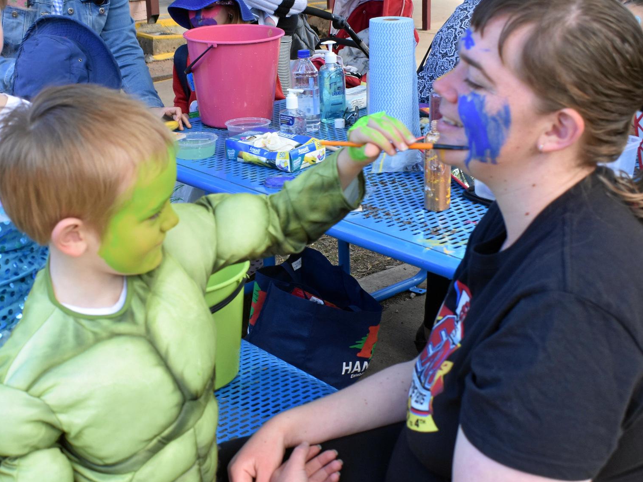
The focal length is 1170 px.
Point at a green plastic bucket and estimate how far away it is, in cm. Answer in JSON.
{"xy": [226, 320], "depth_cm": 193.9}
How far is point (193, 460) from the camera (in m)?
1.402
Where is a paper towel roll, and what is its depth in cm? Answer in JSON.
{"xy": [393, 79], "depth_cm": 211.5}
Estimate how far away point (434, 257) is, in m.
1.761
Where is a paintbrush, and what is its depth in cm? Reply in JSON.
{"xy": [411, 146], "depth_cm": 155.4}
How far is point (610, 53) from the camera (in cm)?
129.8
